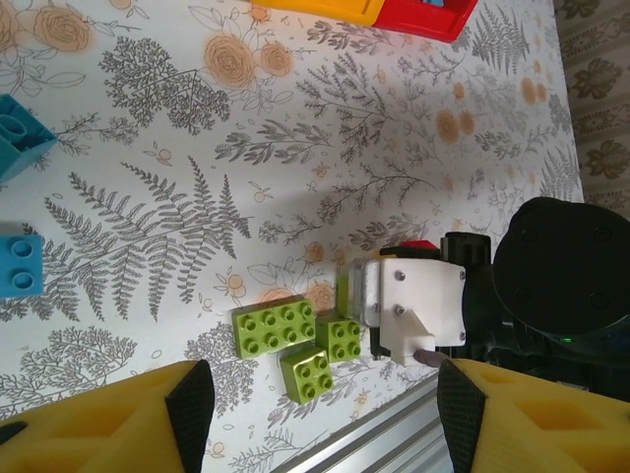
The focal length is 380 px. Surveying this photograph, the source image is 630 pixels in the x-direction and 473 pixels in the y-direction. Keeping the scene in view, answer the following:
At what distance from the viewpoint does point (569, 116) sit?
2.065ft

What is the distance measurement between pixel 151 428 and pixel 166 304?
202 mm

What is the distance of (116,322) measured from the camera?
23.3 centimetres

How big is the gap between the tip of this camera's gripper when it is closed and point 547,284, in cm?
11.5

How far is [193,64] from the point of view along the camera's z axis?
272mm

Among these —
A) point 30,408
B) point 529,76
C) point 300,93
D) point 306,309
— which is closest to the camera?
point 30,408

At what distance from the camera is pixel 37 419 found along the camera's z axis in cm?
6.4

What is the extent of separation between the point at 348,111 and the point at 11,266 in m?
0.277

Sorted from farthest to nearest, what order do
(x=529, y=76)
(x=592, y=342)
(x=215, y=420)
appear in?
(x=529, y=76) → (x=215, y=420) → (x=592, y=342)

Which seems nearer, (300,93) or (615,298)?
(615,298)

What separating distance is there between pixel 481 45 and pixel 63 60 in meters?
0.472

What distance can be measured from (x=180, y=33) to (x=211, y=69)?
0.030 metres

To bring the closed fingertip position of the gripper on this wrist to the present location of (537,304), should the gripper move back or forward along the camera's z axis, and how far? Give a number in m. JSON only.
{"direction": "forward", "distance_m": 0.065}

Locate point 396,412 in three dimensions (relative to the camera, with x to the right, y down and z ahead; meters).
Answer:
(0.074, 0.165, 0.360)

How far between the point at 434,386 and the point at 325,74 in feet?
1.064

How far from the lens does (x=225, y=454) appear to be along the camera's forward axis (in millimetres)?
266

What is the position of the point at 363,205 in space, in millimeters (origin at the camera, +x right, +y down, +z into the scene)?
(42, -29, 355)

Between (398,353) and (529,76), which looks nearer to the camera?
(398,353)

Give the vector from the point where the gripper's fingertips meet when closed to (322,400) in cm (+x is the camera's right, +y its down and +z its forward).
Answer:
(0.1, 10.0, 22.1)

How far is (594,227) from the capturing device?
15.2 centimetres

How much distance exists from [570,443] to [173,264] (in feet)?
0.787

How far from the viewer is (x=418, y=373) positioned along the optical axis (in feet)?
1.253

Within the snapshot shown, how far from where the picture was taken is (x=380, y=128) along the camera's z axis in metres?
0.375

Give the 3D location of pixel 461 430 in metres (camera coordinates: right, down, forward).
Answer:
(0.030, 0.040, 0.080)

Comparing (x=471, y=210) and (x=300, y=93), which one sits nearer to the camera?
(x=300, y=93)

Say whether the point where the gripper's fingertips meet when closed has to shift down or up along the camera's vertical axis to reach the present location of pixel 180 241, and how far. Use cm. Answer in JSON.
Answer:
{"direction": "up", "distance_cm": 3.1}

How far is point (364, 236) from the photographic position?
354 mm
